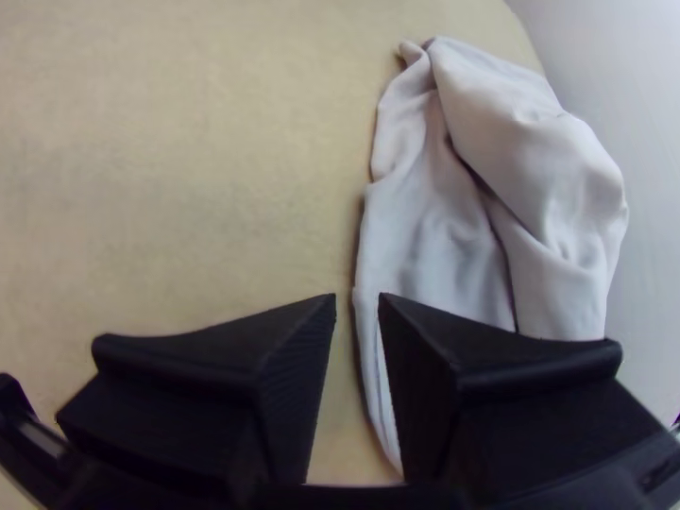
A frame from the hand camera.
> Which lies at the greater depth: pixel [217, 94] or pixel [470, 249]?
pixel [470, 249]
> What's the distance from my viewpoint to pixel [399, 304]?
around 3.3 inches
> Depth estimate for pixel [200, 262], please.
around 4.4 inches
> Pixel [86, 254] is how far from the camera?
around 3.4 inches
